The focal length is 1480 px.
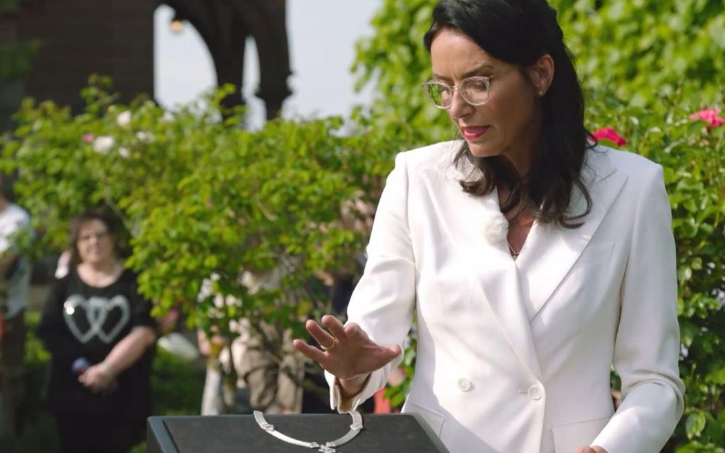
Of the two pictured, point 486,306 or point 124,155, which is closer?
point 486,306

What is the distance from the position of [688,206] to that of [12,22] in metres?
19.9

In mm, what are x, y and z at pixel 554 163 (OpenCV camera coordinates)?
(383, -126, 2942)

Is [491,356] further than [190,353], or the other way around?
[190,353]

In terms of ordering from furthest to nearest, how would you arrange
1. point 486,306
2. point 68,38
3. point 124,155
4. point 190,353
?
point 68,38, point 190,353, point 124,155, point 486,306

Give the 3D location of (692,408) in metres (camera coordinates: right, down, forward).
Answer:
(1.04, 0.57, 4.65)

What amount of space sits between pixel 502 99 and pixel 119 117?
6622 mm

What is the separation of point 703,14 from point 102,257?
3.58m

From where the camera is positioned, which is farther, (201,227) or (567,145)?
(201,227)

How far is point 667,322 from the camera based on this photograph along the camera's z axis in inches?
110

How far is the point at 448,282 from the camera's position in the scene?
284 cm

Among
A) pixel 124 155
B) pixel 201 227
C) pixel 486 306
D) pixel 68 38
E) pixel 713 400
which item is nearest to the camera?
pixel 486 306

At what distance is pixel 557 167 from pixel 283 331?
462 cm

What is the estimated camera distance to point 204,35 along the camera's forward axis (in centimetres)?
3448

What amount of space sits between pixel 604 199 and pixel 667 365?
34 centimetres

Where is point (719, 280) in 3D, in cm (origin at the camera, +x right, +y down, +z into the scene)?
(114, 17, 471)

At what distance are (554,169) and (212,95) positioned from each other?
20.3 feet

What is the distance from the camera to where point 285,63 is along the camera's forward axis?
30.8 m

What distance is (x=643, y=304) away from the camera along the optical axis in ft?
9.20

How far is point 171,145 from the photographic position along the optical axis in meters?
8.67

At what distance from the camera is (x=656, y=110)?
5.40 metres

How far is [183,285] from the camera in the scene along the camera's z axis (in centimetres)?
682

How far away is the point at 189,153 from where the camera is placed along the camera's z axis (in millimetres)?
8460
